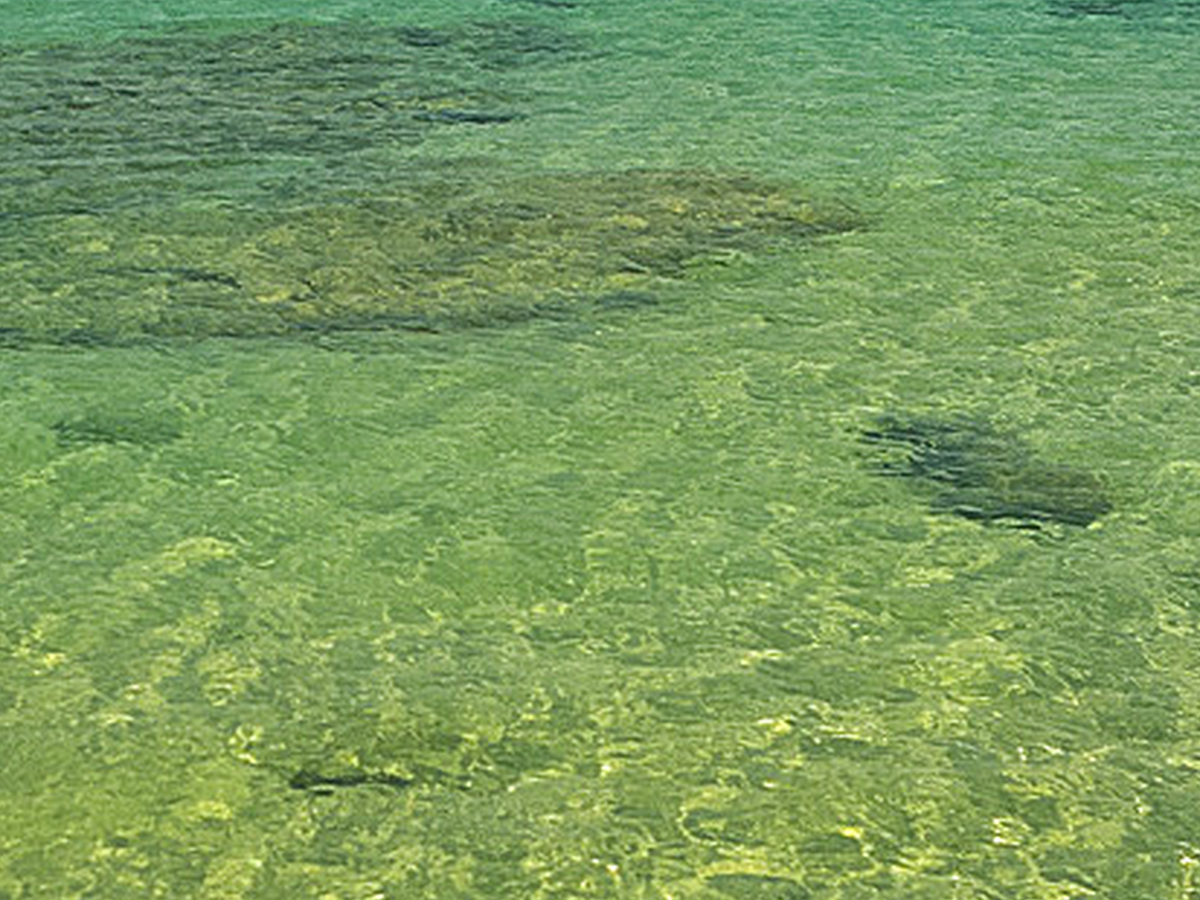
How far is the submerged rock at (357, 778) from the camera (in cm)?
577.0
